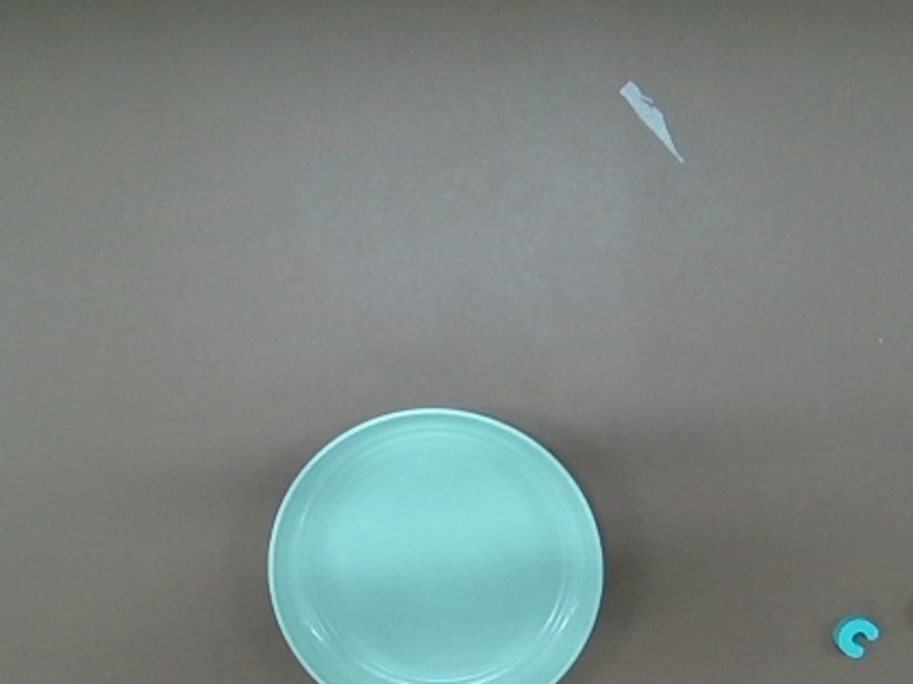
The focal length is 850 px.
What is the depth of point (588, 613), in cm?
50.3
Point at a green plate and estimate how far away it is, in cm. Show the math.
Position in the image: (435, 548)
Edge pixels: (270, 568), (603, 568)
Apparent size = 603 − 270 = 333 px
Actual size ≈ 19.8 cm
Depth = focal length × actual size ÷ apparent size = 850 × 19.8 ÷ 333 = 50.5 cm
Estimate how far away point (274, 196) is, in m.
0.49
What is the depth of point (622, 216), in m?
0.48
